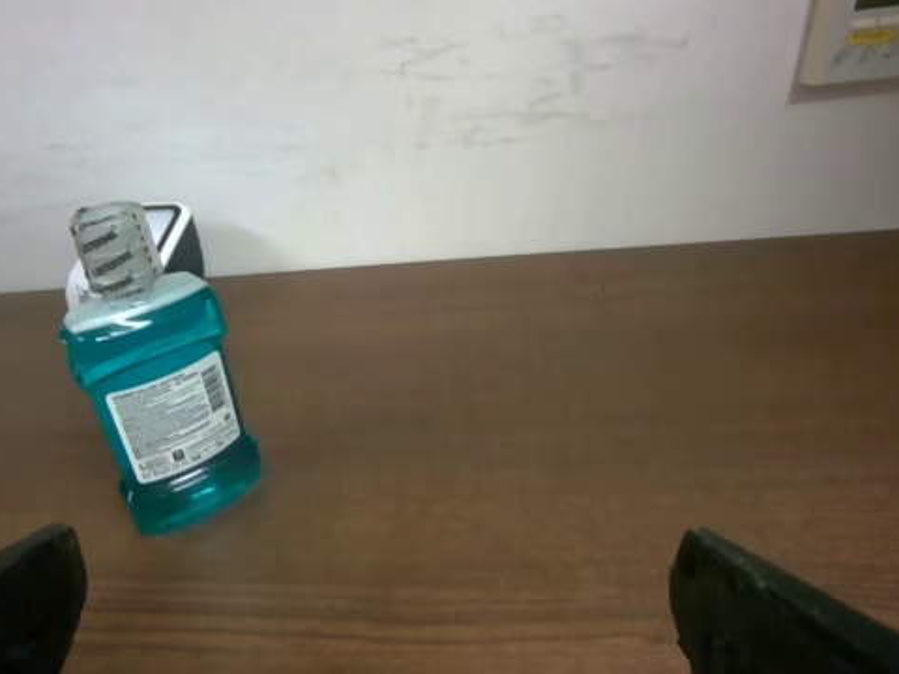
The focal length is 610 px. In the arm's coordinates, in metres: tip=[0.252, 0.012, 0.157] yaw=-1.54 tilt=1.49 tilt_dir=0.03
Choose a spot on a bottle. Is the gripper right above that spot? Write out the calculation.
Bottle: at (145, 334)
Where the gripper would land: below the picture
Gap right in the picture ≈ -0.112 m
Gap up in the picture ≈ 0.179 m
Picture right, in the arm's axes = (cos(yaw), sin(yaw)) = (cos(-1.54), sin(-1.54)) = (0.031, -1.000)
Picture up, in the arm's axes = (-sin(yaw), cos(yaw)) = (1.000, 0.031)
Move = gap right · picture right + gap up · picture up = -0.112 · (0.031, -1.000) + 0.179 · (1.000, 0.031) = (0.176, 0.118) m
Target = tip + move = (0.252, 0.012) + (0.176, 0.118) = (0.428, 0.130) m
Length of the move = √(0.176² + 0.118²) = 0.212 m
Lined up (within 0.02 m)? 0.212 ≥ 0.02, so no
